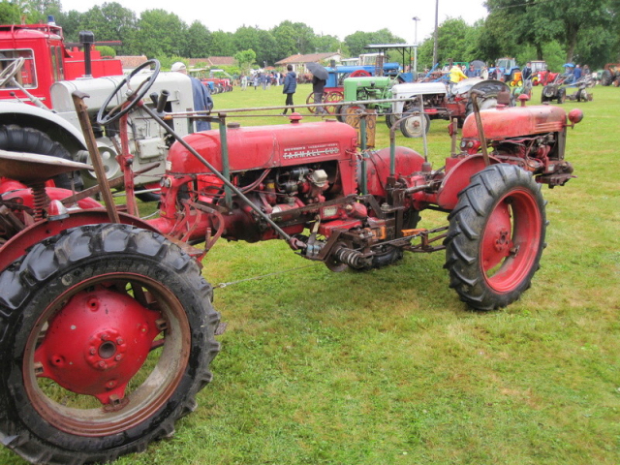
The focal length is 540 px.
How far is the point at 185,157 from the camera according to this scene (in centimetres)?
336

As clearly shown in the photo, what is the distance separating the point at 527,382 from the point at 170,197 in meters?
2.38

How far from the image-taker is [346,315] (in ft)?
12.8

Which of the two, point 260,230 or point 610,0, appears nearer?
point 260,230

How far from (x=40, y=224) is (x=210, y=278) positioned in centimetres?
238

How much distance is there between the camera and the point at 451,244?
145 inches

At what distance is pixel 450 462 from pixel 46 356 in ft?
6.05

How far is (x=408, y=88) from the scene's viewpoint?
46.0 feet

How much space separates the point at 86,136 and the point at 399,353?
2172 mm

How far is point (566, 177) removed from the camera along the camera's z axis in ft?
16.8

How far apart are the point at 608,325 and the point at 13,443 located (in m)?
3.52

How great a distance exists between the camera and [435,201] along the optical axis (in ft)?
13.9

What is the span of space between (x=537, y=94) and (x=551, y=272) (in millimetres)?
24341

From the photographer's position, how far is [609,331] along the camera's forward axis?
358cm

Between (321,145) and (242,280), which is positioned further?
(242,280)

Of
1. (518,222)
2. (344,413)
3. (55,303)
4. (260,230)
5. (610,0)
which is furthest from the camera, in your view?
(610,0)

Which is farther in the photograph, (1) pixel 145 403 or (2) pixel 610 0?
(2) pixel 610 0

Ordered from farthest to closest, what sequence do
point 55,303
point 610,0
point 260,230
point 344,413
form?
point 610,0
point 260,230
point 344,413
point 55,303

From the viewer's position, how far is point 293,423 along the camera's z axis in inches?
107

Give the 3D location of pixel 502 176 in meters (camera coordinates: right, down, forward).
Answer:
(1.35, -0.39, 3.81)

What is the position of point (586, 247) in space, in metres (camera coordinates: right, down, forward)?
(2.64, 0.14, 5.19)

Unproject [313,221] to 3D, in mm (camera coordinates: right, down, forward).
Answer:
(24, -80, 3910)

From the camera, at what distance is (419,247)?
4.09m
